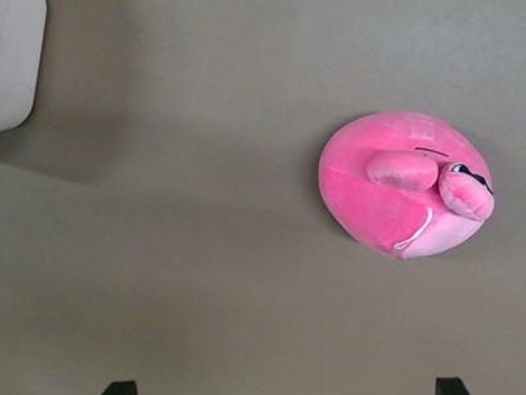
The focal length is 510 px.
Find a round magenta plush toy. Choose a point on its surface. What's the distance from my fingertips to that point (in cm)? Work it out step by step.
Where the fingertips would meet: pixel (288, 389), depth: about 16.4 cm
Round magenta plush toy: pixel (405, 184), depth: about 43.3 cm
Ahead = object depth - fingertip depth = 43.3 - 16.4 = 26.9 cm
Right of the fingertips: about 8.3 cm
Down from the fingertips: about -7.8 cm
Straight-line distance = sqrt(ahead^2 + right^2 + down^2) = sqrt(26.9^2 + 8.3^2 + (-7.8)^2) = 29.2 cm
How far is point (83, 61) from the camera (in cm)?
60.5
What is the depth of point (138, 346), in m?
0.693
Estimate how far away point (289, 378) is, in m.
0.689
